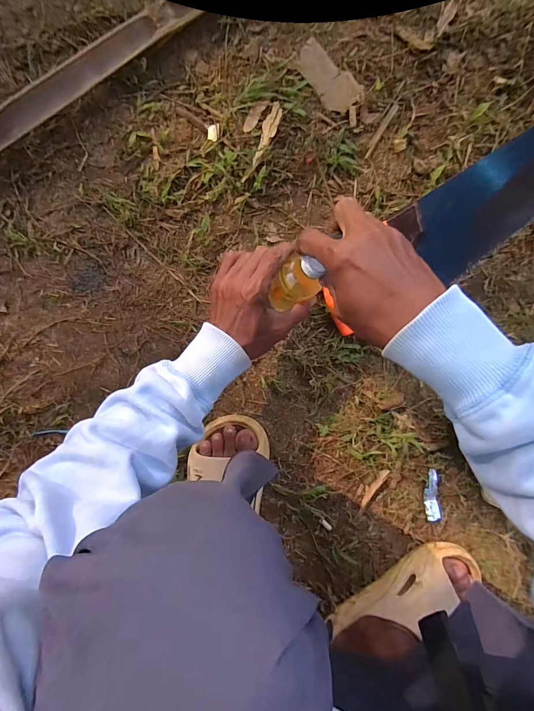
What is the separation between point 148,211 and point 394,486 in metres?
0.538

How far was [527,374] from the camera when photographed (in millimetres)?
207

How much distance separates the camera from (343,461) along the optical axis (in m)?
0.518

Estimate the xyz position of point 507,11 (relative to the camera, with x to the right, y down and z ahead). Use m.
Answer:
(0.318, -0.455, 0.450)

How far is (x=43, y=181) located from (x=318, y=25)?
1.359 feet

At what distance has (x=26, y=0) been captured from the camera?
0.421 m

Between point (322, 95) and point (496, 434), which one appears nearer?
point (496, 434)

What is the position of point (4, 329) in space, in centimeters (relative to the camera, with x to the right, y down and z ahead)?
(-37.5, -3.7, 48.8)

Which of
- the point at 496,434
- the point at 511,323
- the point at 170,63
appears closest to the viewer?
the point at 496,434

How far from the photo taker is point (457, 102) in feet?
1.505

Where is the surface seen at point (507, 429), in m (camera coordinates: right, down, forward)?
(0.143, 0.044, 0.202)

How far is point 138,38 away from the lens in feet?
1.396

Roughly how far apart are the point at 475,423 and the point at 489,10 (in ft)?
1.872

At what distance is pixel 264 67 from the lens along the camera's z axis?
0.444 metres

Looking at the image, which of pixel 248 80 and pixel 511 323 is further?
pixel 511 323

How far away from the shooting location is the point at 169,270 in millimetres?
483

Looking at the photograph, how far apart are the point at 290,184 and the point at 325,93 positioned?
12.1cm

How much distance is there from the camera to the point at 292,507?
0.521 m

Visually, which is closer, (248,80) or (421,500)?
(248,80)

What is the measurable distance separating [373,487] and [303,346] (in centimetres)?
24.4

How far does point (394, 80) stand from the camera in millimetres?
453

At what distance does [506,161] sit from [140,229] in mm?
452

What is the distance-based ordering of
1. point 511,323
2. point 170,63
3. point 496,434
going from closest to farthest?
point 496,434, point 170,63, point 511,323
